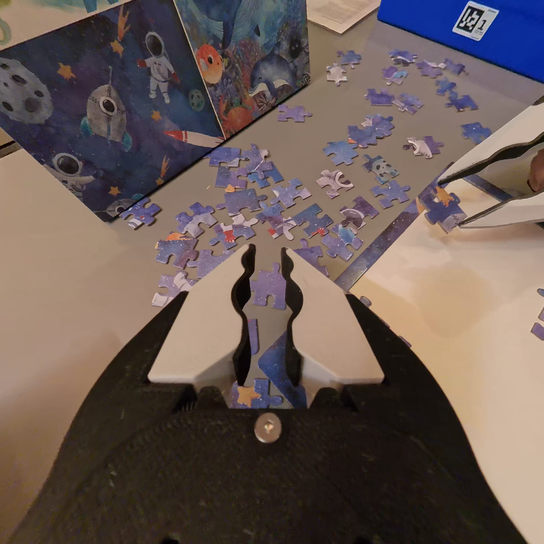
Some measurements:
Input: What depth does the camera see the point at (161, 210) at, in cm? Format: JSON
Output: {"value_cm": 21.9}
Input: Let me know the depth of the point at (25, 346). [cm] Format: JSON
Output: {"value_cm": 17.0}
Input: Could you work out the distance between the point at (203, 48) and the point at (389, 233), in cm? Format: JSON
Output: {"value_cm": 23.3}
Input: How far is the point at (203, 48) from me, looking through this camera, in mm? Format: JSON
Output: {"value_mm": 198}
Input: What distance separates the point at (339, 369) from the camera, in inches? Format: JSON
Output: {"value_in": 2.6}
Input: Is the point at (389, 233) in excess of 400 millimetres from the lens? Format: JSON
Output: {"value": false}
